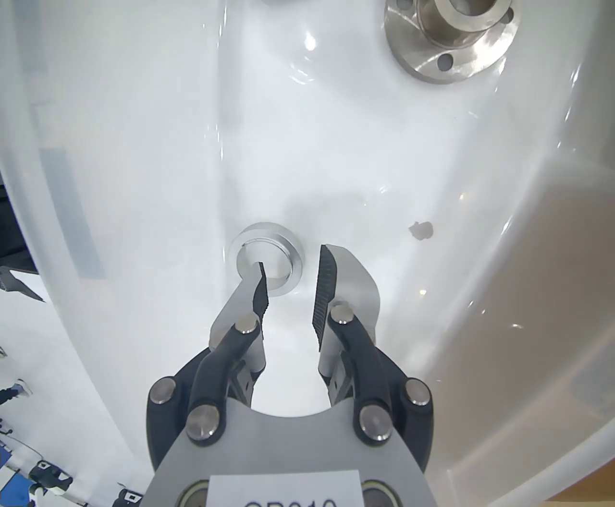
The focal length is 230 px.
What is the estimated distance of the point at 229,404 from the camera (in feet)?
0.206

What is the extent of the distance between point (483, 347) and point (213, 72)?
21.9 cm

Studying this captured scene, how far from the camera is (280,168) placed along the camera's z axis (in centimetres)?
13.7

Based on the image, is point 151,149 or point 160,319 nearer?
point 151,149

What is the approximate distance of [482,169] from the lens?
118 mm

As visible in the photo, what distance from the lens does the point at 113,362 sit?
0.834ft

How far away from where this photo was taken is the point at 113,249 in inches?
7.15

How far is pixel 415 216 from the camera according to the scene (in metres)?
0.136

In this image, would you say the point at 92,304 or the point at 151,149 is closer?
the point at 151,149

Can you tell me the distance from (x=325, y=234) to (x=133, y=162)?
13.4 cm

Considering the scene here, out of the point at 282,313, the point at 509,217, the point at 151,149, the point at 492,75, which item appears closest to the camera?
the point at 492,75

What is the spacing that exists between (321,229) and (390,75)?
0.090m

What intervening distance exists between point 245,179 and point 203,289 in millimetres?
96

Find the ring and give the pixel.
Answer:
[291, 252]

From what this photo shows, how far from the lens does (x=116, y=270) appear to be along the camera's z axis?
191 mm

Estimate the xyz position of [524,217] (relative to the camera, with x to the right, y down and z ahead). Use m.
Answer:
(0.124, -0.021, 0.115)

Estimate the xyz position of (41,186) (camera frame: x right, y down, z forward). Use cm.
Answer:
(-19.2, -5.4, 16.3)

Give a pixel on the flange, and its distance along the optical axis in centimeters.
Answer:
(451, 49), 9.1 centimeters

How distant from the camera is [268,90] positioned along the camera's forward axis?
119mm
